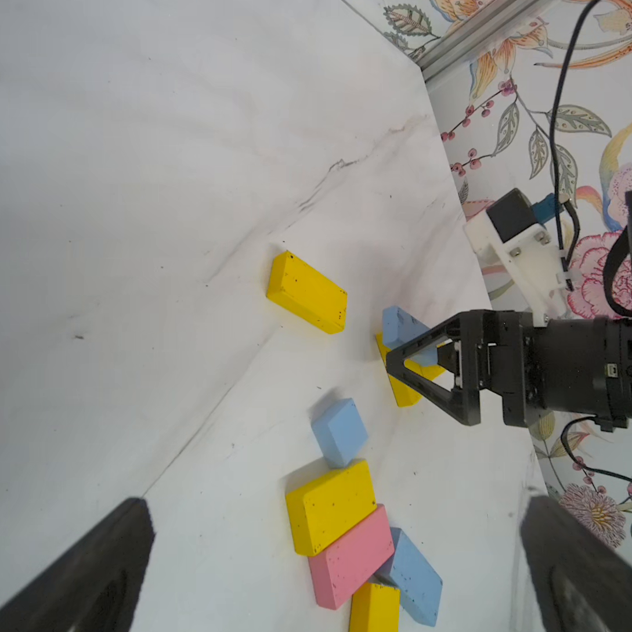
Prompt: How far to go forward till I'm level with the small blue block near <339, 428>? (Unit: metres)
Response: Approx. 0.125 metres

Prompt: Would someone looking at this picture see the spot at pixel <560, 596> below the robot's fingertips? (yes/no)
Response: Yes

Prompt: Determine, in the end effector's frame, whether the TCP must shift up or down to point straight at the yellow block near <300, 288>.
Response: Down

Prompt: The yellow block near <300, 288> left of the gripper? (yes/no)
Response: Yes

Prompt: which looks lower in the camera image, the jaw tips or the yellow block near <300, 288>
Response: The jaw tips

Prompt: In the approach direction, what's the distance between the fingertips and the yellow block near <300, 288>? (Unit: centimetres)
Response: Approx. 16.8 centimetres

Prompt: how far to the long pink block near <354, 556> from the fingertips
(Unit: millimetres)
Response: Approx. 160 millimetres

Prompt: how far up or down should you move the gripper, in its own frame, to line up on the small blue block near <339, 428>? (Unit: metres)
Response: Down 0.092 metres

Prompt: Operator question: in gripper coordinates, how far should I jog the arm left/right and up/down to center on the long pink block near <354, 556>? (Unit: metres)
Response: Right 0.008 metres / down 0.139 metres

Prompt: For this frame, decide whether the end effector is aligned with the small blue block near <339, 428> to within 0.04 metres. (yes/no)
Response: No

